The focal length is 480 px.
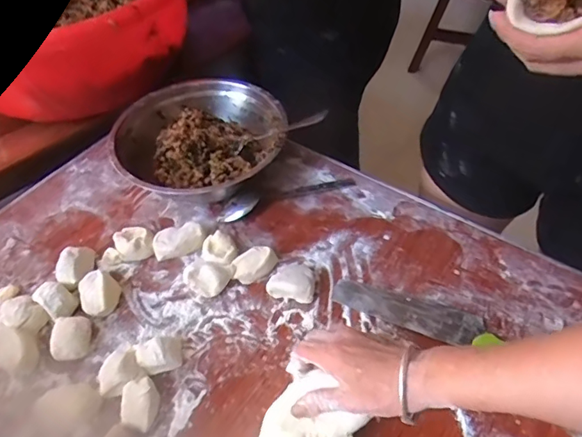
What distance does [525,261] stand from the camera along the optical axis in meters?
0.59

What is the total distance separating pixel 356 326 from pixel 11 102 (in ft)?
1.95

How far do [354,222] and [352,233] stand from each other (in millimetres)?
19

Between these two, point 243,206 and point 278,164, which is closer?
point 243,206

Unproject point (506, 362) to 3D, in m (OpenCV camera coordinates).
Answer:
(0.147, 0.099, 0.329)

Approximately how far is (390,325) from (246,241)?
21.0 centimetres

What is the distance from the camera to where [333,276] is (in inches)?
23.02

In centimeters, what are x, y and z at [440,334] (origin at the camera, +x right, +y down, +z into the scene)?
(16.2, 12.5, 52.1)

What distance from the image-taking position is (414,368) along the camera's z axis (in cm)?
36.5

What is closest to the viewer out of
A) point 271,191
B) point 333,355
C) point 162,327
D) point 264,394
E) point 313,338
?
point 333,355

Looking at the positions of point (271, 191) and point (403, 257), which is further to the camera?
point (271, 191)

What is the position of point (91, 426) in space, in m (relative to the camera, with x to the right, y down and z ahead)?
(-0.197, 0.206, 0.477)

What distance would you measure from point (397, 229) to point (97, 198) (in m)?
0.43

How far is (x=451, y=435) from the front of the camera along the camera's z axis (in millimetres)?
461

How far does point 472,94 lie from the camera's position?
548 millimetres

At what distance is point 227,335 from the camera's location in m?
0.54

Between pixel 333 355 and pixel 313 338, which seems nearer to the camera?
pixel 333 355

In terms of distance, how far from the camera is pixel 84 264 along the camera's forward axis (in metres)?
0.59

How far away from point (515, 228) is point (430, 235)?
0.12 meters

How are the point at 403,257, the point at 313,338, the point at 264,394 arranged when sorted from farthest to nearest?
the point at 403,257 > the point at 264,394 > the point at 313,338

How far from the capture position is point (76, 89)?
696mm

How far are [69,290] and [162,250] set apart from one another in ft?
0.38

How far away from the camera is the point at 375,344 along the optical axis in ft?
1.32
